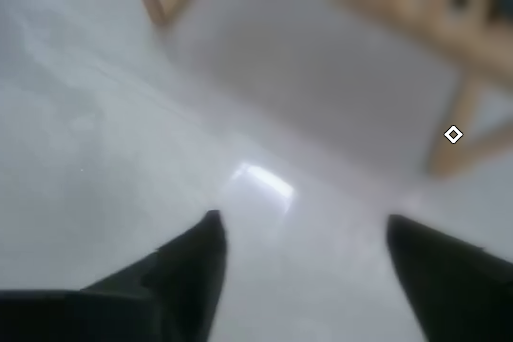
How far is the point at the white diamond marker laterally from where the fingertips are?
0.202 m right

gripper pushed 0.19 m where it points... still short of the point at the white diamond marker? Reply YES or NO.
YES

